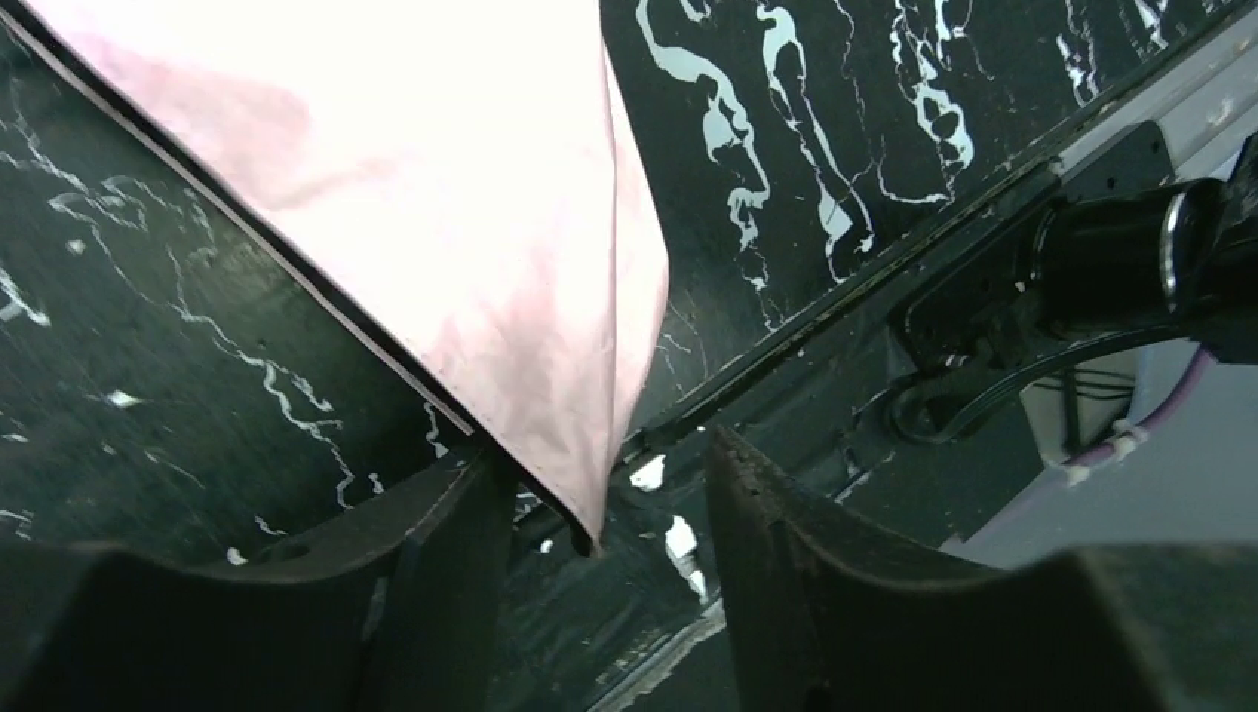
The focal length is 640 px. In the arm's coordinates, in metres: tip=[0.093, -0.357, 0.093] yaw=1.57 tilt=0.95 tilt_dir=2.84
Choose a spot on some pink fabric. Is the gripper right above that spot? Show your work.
Pink fabric: pixel (408, 125)
Where the gripper would land: (525, 416)
Error right in the image ~ -0.041 m
Error up in the image ~ 0.083 m
Image right, in the arm's axes = (cos(yaw), sin(yaw)) = (cos(1.57), sin(1.57)) = (0.001, 1.000)
Image up, in the arm's axes = (-sin(yaw), cos(yaw)) = (-1.000, 0.001)
Move = error right * image right + error up * image up = -0.041 * (0.001, 1.000) + 0.083 * (-1.000, 0.001) = (-0.083, -0.041) m
Target = tip + move = (0.093, -0.357) + (-0.083, -0.041) = (0.010, -0.398) m
Distance to move = sqrt((-0.083)**2 + (-0.041)**2) = 0.093 m
Lined up (within 0.02 m)? 0.093 >= 0.02, so no
